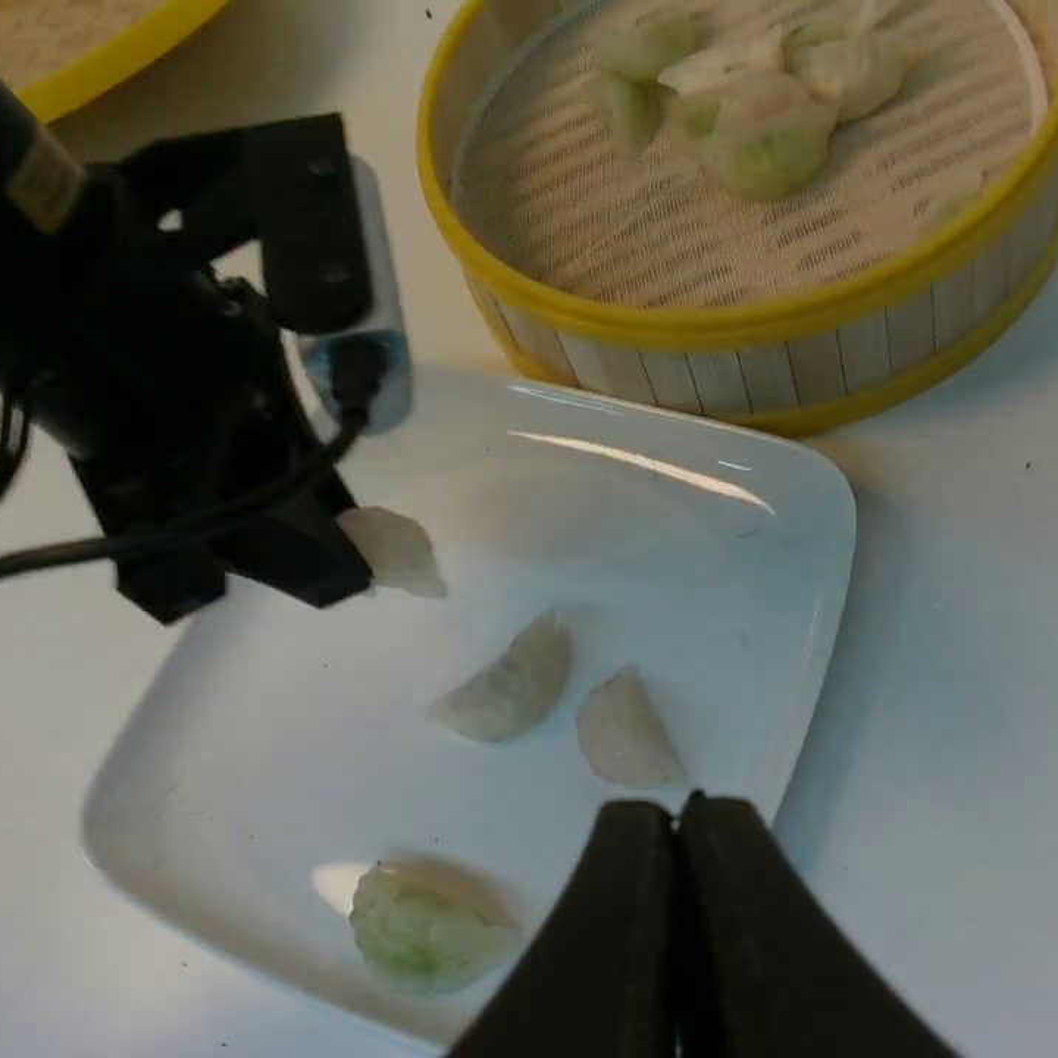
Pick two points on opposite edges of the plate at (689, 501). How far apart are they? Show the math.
Real span: about 24.1 cm
Edge pixels: (308, 995), (669, 413)
Span in pixels = sqrt((669 - 308)^2 + (995 - 413)^2) = 685 px
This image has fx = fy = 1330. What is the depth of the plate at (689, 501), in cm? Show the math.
Distance from the camera = focal length * real span / span in pixels = 1330 * 24.1 / 685 = 46.8 cm
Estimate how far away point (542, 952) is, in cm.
8.9
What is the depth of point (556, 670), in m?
0.47
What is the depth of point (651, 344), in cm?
47.2
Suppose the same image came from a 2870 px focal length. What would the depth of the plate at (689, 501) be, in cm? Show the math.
Distance from the camera = focal length * real span / span in pixels = 2870 * 24.1 / 685 = 101.0 cm
